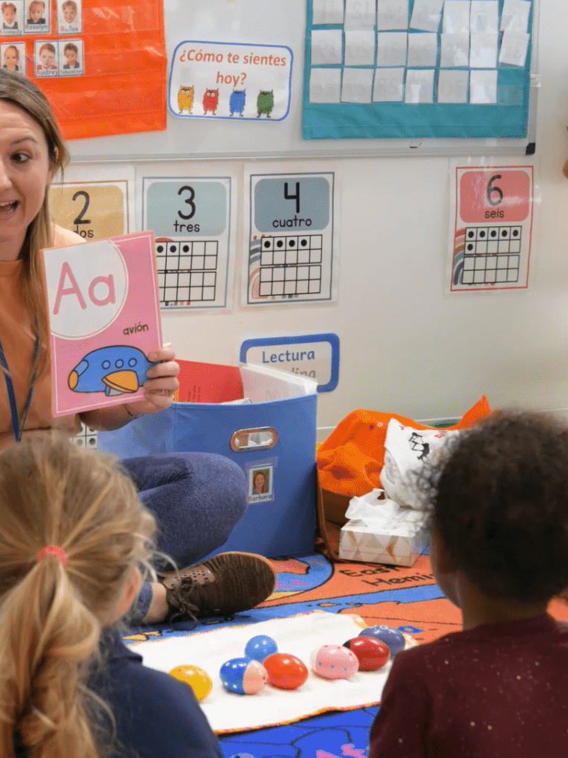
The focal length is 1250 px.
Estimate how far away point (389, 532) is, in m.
2.689
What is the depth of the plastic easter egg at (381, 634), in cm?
203.3
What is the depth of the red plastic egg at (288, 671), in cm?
188.8
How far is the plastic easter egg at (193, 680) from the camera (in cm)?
185.7
